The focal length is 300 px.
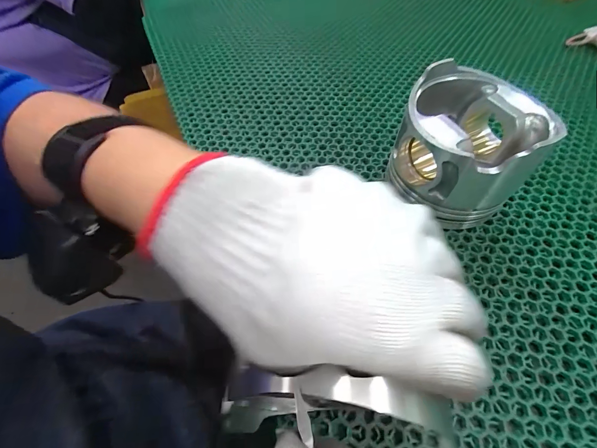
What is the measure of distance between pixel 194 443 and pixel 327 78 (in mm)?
468

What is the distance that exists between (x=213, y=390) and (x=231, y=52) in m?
0.485

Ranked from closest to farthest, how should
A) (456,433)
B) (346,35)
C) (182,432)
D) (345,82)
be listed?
(456,433) < (182,432) < (345,82) < (346,35)

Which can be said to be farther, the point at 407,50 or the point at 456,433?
the point at 407,50

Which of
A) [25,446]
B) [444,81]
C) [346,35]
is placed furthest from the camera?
[346,35]

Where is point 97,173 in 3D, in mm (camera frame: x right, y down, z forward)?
(-102, -26, 150)

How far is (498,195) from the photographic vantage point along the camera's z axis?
0.797 ft

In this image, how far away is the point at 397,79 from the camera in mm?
415

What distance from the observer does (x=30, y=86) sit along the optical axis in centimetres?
19.4

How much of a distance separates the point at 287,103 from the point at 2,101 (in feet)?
0.920

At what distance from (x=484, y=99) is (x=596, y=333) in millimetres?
205

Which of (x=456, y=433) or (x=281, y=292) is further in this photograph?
(x=456, y=433)

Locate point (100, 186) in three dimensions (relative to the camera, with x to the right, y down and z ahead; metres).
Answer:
(-0.102, -0.020, 0.153)

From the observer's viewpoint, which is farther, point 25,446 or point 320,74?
point 320,74

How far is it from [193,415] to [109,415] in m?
0.100

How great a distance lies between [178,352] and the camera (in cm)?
37.4

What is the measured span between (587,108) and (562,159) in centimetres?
11.7

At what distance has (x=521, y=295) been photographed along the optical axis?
24.2cm

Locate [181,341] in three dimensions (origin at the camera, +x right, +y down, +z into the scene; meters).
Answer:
(-0.156, 0.156, 0.393)

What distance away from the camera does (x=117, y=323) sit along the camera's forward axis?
1.225ft

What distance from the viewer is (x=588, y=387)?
20.5 centimetres

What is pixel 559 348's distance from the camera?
0.720 feet

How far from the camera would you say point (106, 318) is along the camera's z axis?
0.376 m
